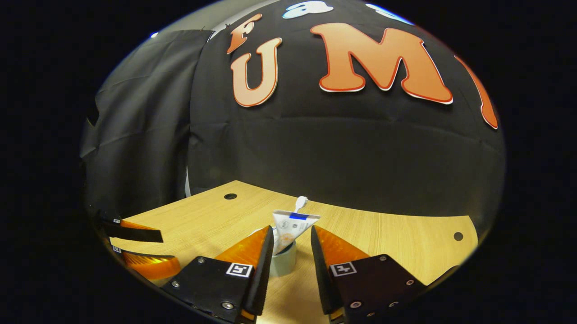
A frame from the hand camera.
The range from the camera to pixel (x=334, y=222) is 13.7 inches.
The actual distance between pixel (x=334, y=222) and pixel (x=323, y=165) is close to 7.3 inches.
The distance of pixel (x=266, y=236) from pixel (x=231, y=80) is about 26.4 inches.
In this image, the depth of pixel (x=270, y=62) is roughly 14.4 inches.
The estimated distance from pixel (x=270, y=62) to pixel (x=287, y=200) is 21.8 inches.
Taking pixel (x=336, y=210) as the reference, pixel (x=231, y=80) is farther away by 3.3 inches.
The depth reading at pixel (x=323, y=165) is 16.1 inches.
